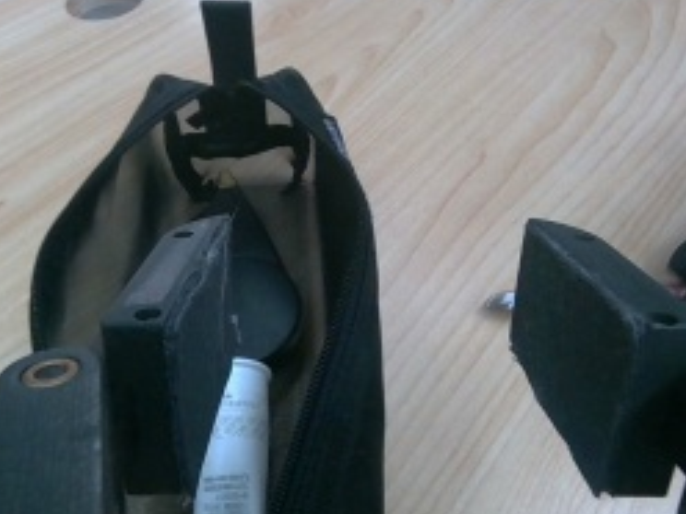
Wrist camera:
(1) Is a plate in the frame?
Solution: no
(2) Give the pixel coordinates of the white tube. If it isn't there, say 'n/a'.
Solution: 233,465
(3) the point at 250,501 vs the point at 662,48, which is further away
Solution: the point at 662,48
